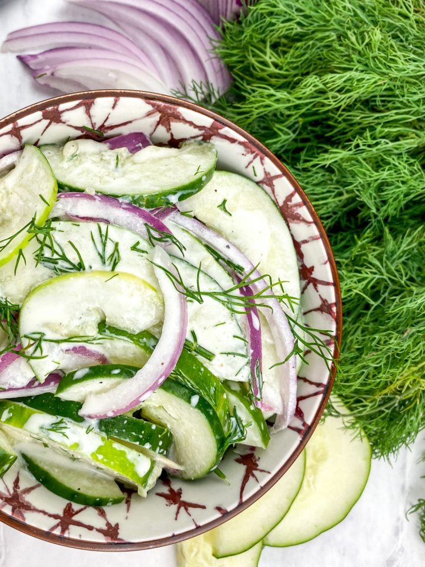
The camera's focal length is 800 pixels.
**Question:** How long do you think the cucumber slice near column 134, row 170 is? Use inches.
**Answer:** My estimate is 1.9 inches.

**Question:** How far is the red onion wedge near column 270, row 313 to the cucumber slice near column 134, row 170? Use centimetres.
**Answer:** It's about 5.9 centimetres.

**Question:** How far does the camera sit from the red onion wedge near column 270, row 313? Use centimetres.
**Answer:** It's 24.4 centimetres away.

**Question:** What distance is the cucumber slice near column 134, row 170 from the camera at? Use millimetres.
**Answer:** About 238 millimetres from the camera.

